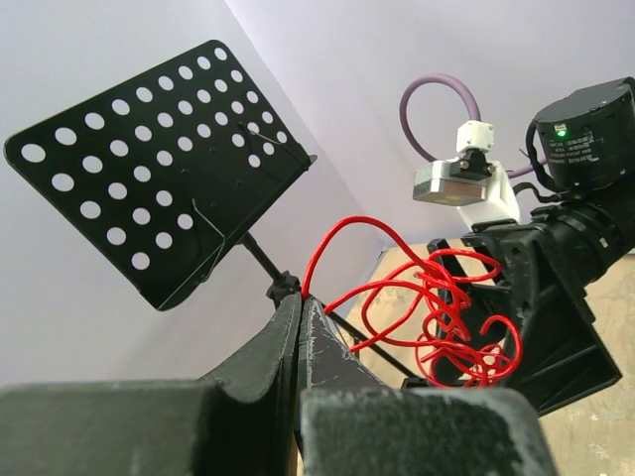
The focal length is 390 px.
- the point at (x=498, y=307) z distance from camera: 299mm
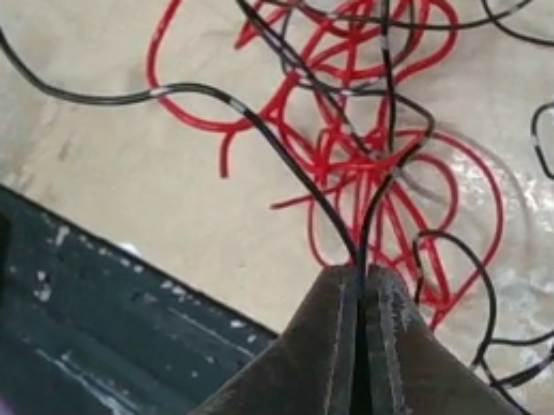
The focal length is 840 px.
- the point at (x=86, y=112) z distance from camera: 378mm
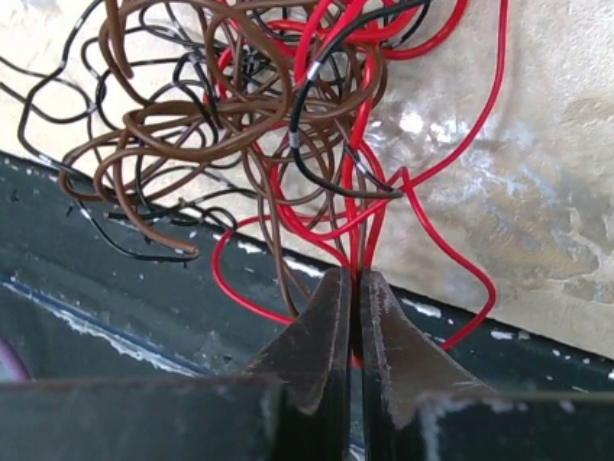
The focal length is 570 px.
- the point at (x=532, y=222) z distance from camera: 157mm
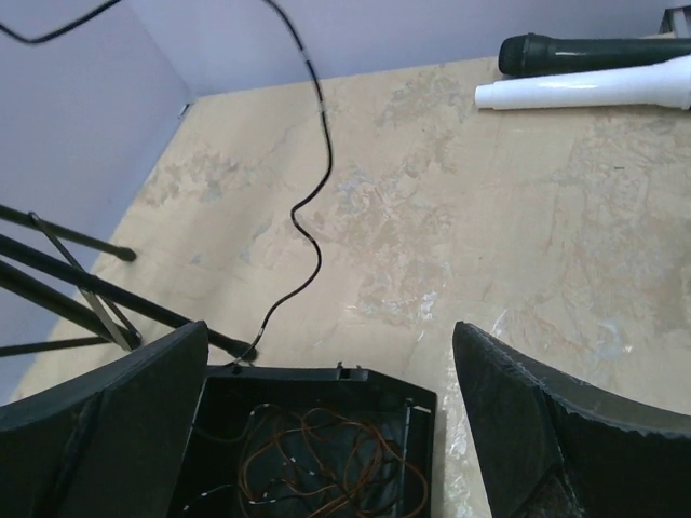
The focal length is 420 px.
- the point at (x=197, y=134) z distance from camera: 681mm
